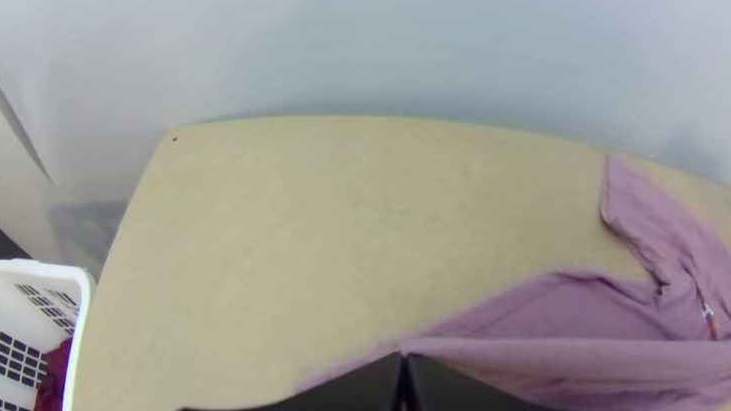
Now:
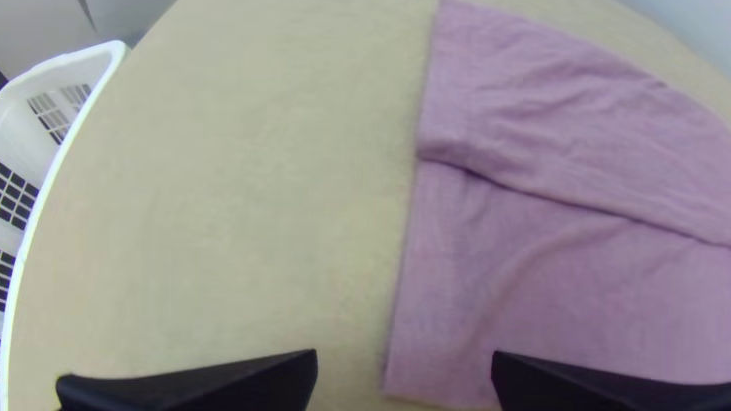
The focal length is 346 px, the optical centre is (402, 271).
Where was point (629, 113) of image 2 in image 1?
[508, 314]
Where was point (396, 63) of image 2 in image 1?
[293, 335]
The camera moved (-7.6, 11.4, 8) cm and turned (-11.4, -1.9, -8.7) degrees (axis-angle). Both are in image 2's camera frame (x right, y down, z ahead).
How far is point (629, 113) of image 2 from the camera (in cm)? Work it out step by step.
Match in image 1: (508, 314)
Lens distortion: too large to triangulate
Depth by eye ≈ 19.9 cm
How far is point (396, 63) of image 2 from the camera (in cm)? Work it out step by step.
Match in image 1: (293, 335)
Lens distortion: too large to triangulate
Depth by eye ≈ 18.6 cm
